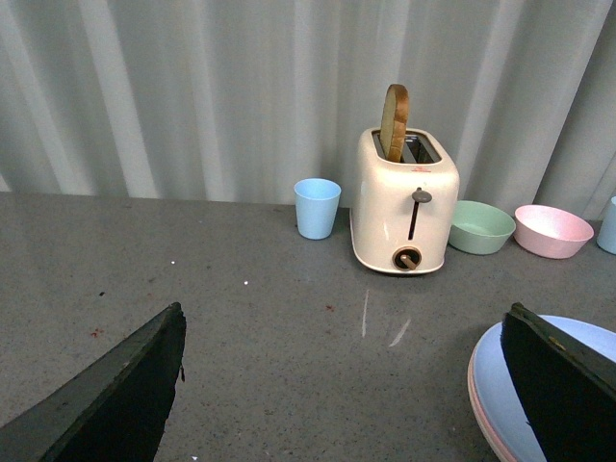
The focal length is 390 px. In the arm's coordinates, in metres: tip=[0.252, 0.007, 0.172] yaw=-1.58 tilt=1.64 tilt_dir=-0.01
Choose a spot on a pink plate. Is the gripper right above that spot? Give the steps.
Pink plate: pixel (488, 424)
Where the gripper would land: below the image
Error right in the image ≈ 0.160 m
Error up in the image ≈ 0.150 m
Image right, in the arm's axes = (cos(yaw), sin(yaw)) = (cos(-1.58), sin(-1.58)) = (-0.009, -1.000)
Image up, in the arm's axes = (-sin(yaw), cos(yaw)) = (1.000, -0.009)
Move = error right × image right + error up × image up = 0.160 × (-0.009, -1.000) + 0.150 × (1.000, -0.009) = (0.149, -0.161) m
Target = tip + move = (0.252, 0.007) + (0.149, -0.161) = (0.401, -0.154) m
Length of the move = √(0.149² + (-0.161)²) = 0.219 m
Lined up (within 0.02 m)? 0.219 ≥ 0.02, so no
